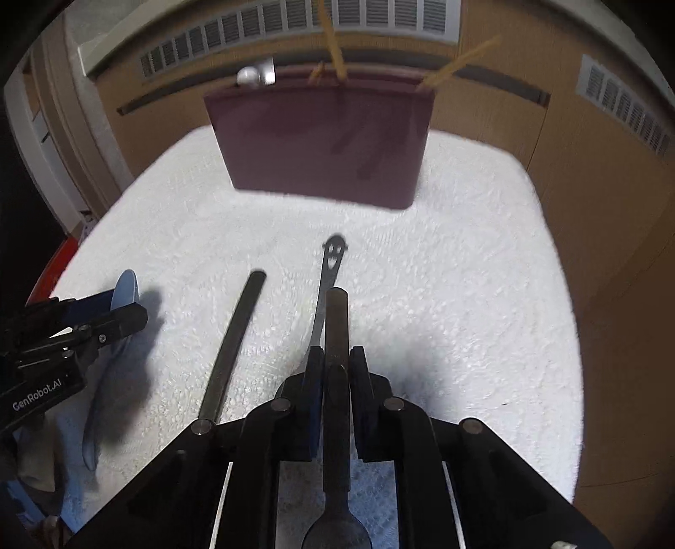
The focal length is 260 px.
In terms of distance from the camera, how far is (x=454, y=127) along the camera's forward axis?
0.962 feet

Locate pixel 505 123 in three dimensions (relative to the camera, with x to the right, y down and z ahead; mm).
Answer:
(241, -231, 256)

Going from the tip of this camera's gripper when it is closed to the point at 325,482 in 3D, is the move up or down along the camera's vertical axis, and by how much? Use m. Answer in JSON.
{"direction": "down", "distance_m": 0.048}

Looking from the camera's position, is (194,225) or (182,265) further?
(194,225)

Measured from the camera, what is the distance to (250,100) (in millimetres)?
146

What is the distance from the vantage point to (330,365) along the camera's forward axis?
0.385ft

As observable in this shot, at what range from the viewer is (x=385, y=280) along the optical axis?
163mm

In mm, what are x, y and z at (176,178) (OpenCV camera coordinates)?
(-200, -135, 261)

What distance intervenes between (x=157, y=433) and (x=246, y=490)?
0.368 feet

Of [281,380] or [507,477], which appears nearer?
[507,477]

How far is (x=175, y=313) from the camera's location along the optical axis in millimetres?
155

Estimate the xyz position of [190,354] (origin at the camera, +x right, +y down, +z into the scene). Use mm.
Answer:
(-90, 42, 138)

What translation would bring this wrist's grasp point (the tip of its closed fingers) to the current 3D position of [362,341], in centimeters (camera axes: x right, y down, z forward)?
(1.4, -0.7, 1.1)

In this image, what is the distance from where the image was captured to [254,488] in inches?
1.81

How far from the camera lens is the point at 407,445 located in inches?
2.43

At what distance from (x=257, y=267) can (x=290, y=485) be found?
0.137m

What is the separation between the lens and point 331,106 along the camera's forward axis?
0.140 meters

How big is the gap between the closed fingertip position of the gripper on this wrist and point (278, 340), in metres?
0.037

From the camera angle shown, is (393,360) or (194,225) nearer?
(393,360)

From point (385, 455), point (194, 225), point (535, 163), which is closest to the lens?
point (385, 455)

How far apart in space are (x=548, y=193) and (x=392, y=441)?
1.520 feet

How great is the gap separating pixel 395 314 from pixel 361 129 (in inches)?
4.81

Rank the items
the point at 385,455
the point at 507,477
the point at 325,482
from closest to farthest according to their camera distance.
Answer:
the point at 507,477, the point at 385,455, the point at 325,482

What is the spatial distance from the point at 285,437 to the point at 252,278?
0.380 feet

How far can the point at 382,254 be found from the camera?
0.175m

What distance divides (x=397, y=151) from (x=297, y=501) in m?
0.214

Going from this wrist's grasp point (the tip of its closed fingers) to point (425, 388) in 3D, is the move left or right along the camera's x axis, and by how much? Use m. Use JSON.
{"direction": "right", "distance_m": 0.046}
